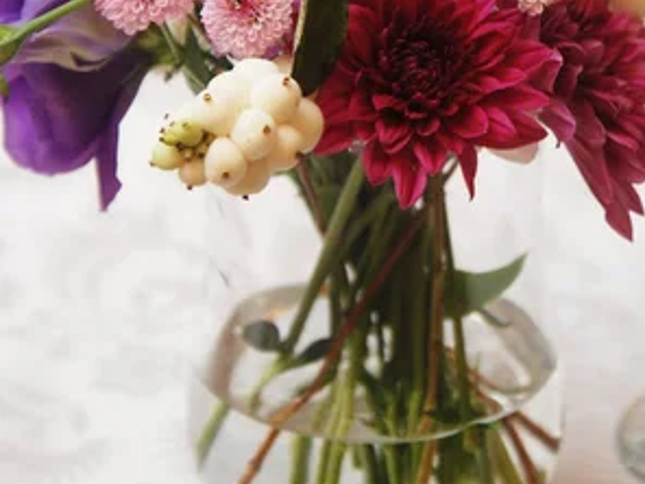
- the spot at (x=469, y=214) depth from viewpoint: 0.812m.
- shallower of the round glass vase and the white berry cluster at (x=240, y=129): The white berry cluster.
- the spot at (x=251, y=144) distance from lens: 0.683m.
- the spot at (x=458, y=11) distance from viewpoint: 0.725m.
